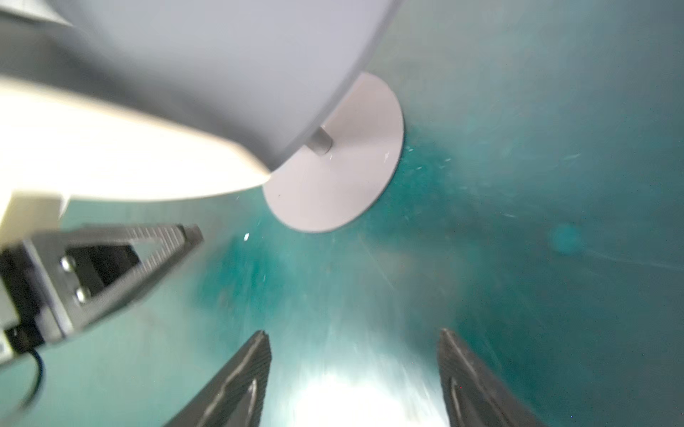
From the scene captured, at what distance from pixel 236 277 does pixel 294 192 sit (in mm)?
88

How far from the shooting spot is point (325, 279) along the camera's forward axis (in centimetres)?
17.3

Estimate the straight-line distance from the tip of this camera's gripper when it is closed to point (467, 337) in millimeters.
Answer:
70

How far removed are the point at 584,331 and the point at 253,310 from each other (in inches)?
8.04

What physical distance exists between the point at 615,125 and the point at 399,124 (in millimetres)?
116

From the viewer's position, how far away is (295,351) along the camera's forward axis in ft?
0.548

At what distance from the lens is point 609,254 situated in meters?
0.112

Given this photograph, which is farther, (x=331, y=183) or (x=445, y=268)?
(x=331, y=183)

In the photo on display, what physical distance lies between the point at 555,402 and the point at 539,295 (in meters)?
0.042

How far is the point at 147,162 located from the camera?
6.8 cm

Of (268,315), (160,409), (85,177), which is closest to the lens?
(85,177)

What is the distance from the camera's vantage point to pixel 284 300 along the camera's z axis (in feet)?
0.602

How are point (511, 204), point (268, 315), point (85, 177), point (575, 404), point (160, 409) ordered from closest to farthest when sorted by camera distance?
point (85, 177)
point (575, 404)
point (511, 204)
point (268, 315)
point (160, 409)

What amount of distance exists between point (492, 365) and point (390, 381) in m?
0.054

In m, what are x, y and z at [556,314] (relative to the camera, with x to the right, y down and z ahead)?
(0.098, 0.047, 0.114)

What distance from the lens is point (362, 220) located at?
173 millimetres

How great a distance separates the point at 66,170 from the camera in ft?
0.206

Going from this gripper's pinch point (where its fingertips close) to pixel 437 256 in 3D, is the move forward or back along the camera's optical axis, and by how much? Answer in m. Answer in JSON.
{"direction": "forward", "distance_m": 0.049}

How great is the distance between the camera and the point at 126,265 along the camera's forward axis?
0.571 ft

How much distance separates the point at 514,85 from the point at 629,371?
0.147 meters

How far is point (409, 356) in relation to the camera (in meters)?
0.136

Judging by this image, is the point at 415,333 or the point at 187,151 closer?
the point at 187,151

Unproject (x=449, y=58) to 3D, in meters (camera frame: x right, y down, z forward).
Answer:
(0.075, -0.105, 0.180)

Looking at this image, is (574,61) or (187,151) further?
(574,61)

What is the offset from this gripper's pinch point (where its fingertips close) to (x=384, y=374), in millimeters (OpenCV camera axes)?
(20, 39, 44)

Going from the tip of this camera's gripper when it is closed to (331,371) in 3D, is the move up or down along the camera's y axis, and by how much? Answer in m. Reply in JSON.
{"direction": "down", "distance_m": 0.046}

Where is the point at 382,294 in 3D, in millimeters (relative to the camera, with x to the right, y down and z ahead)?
(21, 51, 152)
